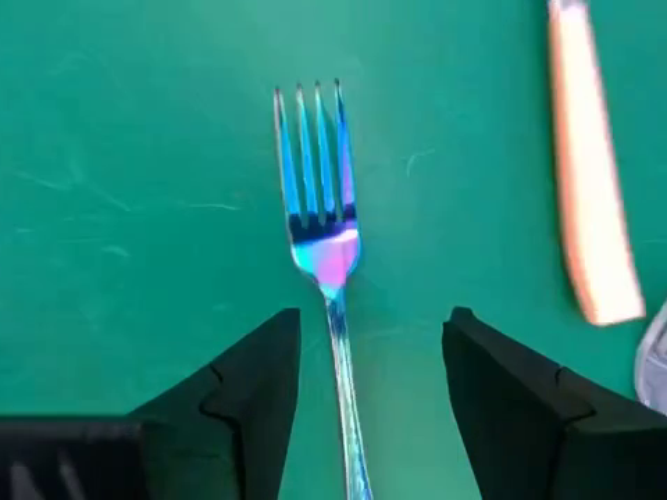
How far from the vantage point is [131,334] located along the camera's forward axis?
0.516ft

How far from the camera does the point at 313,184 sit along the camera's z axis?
15.9cm

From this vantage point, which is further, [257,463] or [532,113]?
[532,113]

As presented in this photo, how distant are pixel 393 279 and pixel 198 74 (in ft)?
0.322

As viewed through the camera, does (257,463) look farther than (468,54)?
No

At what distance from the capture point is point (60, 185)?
0.498ft

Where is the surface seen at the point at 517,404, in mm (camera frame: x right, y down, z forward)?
(29, 25, 72)

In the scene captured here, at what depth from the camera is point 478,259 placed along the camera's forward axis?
0.165 metres

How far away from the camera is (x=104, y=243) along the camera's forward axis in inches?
6.07

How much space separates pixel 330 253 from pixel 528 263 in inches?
2.89

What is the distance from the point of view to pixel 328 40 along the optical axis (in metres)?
0.155

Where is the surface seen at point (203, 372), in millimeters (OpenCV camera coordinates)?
(-21, 20, 72)

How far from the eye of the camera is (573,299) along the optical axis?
0.556 ft

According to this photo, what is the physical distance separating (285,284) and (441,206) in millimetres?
62

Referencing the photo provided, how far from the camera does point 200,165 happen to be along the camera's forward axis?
0.155 meters

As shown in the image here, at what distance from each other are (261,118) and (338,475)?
0.132 meters
